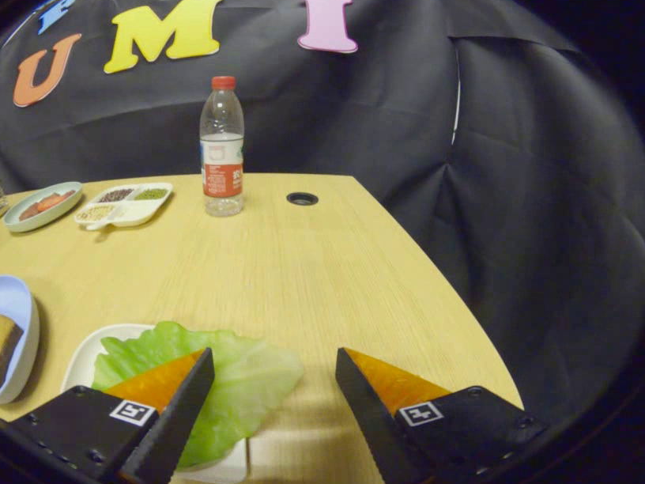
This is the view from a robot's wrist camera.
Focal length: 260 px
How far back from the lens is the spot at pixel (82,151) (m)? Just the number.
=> 0.447
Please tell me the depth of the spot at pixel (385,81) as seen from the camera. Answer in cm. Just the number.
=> 58.4
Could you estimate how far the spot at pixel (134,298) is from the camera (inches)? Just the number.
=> 7.8
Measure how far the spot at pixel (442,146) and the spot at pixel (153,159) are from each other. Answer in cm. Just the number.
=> 87.5
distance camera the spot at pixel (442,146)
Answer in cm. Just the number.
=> 69.9
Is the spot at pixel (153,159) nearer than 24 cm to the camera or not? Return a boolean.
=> False
